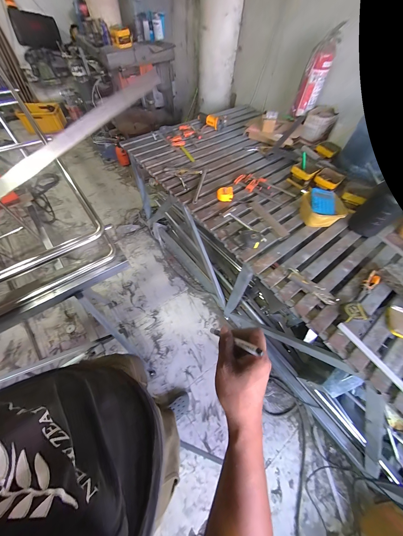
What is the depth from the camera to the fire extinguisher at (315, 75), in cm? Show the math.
Opposite edges: (336, 26), (298, 117)
True size across the line of sight ≈ 57.7 cm
Apparent size = sqrt((336 - 298)^2 + (117 - 26)^2) = 99 px
Focal length ≈ 200 px
Depth = focal length * true size / apparent size = 200 * 57.7 / 99 = 116.6 cm
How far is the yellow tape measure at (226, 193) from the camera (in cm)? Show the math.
Opposite edges: (216, 194), (233, 194)
True size across the line of sight ≈ 9.1 cm
Apparent size = 233 - 216 = 17 px
Depth = focal length * true size / apparent size = 200 * 9.1 / 17 = 107.1 cm
